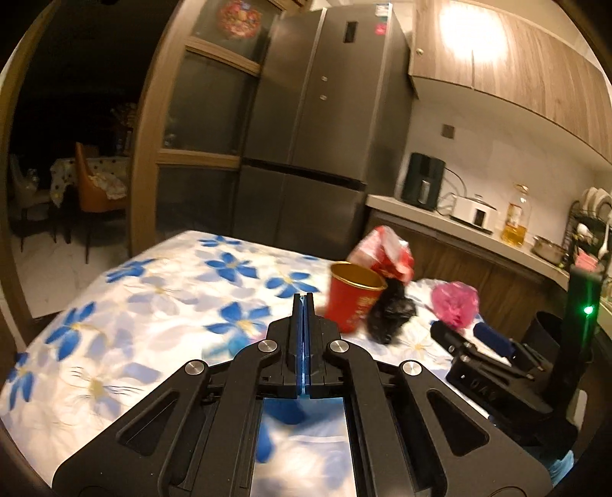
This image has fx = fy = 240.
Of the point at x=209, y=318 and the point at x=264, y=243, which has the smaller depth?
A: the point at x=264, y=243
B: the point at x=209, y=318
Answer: B
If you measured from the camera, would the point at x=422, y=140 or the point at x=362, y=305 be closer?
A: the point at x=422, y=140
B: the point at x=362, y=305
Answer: B
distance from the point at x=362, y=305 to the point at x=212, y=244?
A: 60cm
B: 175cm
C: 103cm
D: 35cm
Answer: D
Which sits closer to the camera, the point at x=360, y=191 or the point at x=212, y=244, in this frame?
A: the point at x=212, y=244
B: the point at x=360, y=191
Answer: A
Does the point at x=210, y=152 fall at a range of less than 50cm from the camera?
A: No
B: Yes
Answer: A
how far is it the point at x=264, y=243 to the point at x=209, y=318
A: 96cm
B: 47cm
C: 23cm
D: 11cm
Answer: A
